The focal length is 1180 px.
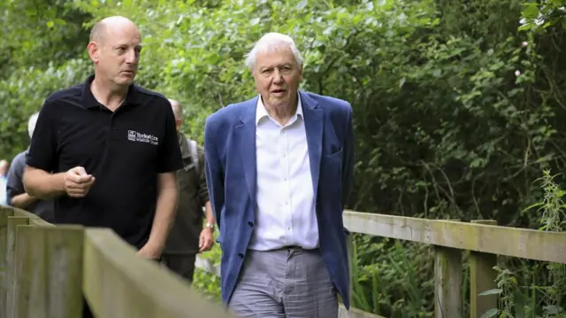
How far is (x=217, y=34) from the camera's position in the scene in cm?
1159

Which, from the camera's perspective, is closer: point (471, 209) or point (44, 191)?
point (44, 191)

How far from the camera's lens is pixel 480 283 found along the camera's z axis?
6746 millimetres

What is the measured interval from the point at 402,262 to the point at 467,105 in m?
1.70

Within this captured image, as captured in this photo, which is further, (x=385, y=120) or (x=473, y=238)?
(x=385, y=120)

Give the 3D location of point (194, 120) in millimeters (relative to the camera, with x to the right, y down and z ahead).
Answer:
(-1043, -457, 13867)

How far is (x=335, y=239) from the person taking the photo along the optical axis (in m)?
5.31

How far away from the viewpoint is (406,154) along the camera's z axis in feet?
40.3

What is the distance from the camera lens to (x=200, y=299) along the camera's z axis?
1922mm

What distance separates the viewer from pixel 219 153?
5582 mm

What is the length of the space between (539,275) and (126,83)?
194 inches

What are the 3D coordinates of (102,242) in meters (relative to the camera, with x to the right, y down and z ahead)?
(-0.45, 0.21, 2.93)

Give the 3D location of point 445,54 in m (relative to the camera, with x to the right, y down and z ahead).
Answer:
(1.53, -0.98, 11.12)

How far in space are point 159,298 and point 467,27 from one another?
406 inches

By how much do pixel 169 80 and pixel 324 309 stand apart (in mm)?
7422

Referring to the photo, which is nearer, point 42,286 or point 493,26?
point 42,286

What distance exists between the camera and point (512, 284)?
6645mm

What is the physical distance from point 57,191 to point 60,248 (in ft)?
6.16

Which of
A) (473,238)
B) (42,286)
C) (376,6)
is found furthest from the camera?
(376,6)

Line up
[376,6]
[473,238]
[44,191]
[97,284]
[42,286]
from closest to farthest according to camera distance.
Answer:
[97,284], [42,286], [44,191], [473,238], [376,6]

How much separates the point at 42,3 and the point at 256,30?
2.24m

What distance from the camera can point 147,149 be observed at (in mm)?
5332

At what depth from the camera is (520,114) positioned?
1091 centimetres
